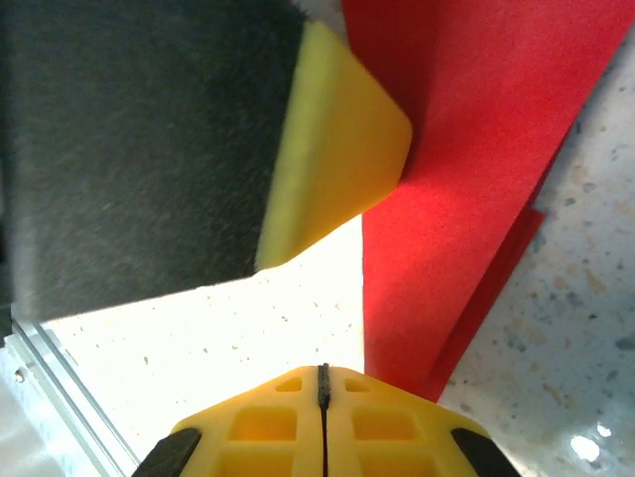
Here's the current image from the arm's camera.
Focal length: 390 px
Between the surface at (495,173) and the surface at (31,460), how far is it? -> Going straight from the surface at (31,460) to the surface at (495,173) covers 17.8 inches.
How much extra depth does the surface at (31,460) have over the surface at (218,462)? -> The extra depth of the surface at (31,460) over the surface at (218,462) is 11.4 inches.
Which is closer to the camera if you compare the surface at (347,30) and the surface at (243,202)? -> Of the two, the surface at (347,30) and the surface at (243,202), the one nearest the camera is the surface at (243,202).
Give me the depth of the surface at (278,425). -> The surface at (278,425) has a depth from the camera of 2.8 inches.
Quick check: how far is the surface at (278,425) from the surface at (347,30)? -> Going straight from the surface at (278,425) to the surface at (347,30) covers 3.3 inches.
